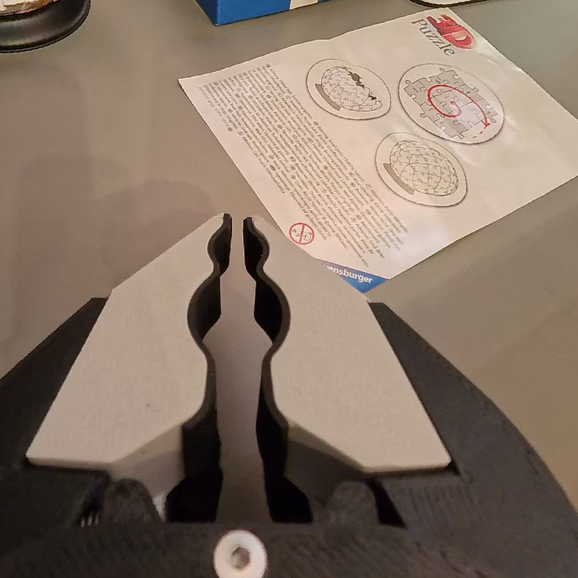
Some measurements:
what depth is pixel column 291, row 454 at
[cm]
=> 7
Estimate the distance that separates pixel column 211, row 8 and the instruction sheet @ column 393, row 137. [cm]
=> 13
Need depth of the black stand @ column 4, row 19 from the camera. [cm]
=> 20
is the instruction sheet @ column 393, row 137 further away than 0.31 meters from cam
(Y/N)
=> N
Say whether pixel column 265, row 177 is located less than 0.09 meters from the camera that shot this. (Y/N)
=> N
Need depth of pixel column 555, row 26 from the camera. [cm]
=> 33
